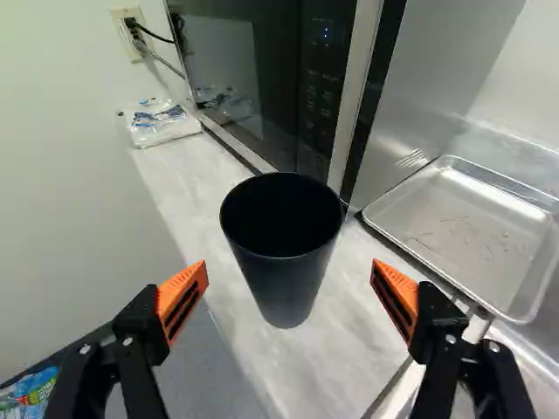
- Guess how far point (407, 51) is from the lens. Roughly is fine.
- 18 centimeters
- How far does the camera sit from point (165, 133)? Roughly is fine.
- 55 centimeters
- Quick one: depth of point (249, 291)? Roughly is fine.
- 28 centimeters
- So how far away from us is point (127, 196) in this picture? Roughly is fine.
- 73 centimeters
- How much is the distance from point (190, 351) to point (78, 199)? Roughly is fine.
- 76 centimeters
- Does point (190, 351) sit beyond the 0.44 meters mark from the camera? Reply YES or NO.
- YES
